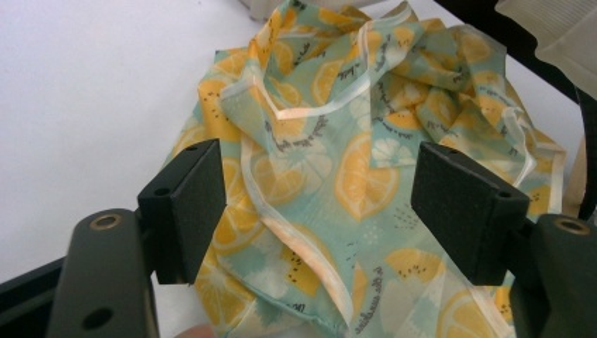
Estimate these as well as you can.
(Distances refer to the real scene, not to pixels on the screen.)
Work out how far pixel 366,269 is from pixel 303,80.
5.8 inches.
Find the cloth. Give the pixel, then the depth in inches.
338,141, 6.3 inches
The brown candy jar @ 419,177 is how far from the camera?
This photo doesn't show any brown candy jar.
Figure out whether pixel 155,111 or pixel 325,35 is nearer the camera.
Pixel 155,111.
